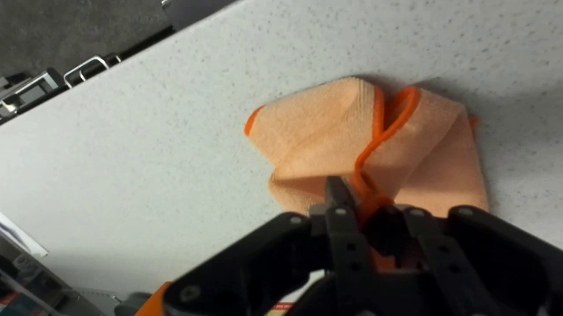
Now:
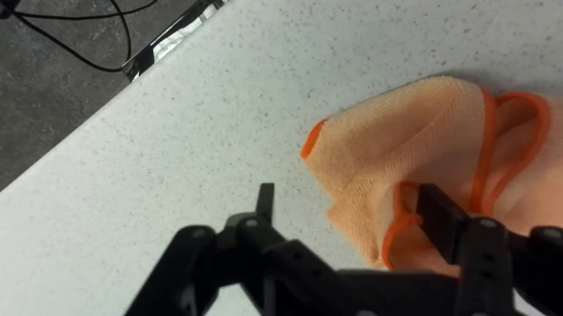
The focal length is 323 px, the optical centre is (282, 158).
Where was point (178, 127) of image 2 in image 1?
[205, 86]
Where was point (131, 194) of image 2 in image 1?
[160, 127]
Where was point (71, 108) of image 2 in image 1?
out of view
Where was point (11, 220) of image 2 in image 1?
[62, 121]
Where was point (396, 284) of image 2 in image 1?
on the gripper
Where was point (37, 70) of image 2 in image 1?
out of view
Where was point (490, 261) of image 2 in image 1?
on the gripper
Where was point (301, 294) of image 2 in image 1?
on the gripper
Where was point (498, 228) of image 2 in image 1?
on the gripper
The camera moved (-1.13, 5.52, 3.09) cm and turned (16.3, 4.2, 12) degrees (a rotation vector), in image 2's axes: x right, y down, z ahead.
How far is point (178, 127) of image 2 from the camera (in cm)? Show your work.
Match in image 1: (205, 86)
Lens distortion: small
With the camera's turn undone = (205, 86) rotated by (-16.3, -4.2, -12) degrees = (177, 198)
Disparity in y = 198 - 127 = 71 px
Pixels from centre = 198 - 158 = 40 px
Depth = (focal length * move down - pixels from centre * move ahead) / disparity = (323 * 5.52 - 40 * 3.09) / 71 = (1782.96 - 123.6) / 71 = 1659.36 / 71 = 23.4 cm
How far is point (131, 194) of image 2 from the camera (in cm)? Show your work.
Match in image 1: (160, 127)
Lens distortion: small
With the camera's turn undone = (160, 127) rotated by (-16.3, -4.2, -12) degrees = (135, 250)
Disparity in y = 250 - 194 = 56 px
Pixels from centre = 250 - 158 = 92 px
Depth = (focal length * move down - pixels from centre * move ahead) / disparity = (323 * 5.52 - 92 * 3.09) / 56 = (1782.96 - 284.28) / 56 = 1498.68 / 56 = 26.8 cm
